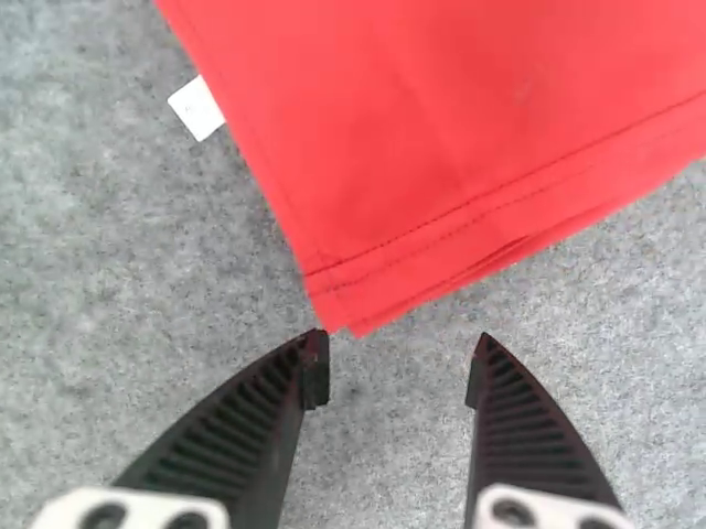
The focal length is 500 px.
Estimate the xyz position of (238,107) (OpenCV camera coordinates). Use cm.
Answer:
(-3.3, -4.2, 13.4)

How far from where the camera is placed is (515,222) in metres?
0.144

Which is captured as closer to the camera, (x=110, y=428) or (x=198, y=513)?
(x=198, y=513)

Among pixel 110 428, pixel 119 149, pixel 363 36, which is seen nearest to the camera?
pixel 363 36

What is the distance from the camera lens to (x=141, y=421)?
0.605 ft

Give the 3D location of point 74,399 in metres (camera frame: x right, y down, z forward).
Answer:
(-0.105, 0.049, 0.181)

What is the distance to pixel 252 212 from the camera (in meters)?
0.168

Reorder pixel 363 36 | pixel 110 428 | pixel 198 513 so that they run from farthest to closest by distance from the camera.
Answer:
pixel 110 428, pixel 363 36, pixel 198 513

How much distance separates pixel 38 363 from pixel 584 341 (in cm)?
19.9

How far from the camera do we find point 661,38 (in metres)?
0.138

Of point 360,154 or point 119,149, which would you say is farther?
point 119,149

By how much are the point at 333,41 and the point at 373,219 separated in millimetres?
49

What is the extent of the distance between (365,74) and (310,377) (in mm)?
82

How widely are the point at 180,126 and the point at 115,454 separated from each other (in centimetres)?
12.4

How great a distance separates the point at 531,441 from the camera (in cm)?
9.1

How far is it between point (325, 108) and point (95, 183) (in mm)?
83

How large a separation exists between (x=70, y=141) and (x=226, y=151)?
0.049 metres

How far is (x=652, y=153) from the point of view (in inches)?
5.72

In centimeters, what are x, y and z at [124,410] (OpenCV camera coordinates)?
(-8.8, 5.3, 18.3)

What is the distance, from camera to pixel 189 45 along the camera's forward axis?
0.129m

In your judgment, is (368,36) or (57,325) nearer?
(368,36)

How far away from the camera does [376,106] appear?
0.451ft

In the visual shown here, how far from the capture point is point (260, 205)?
0.168m
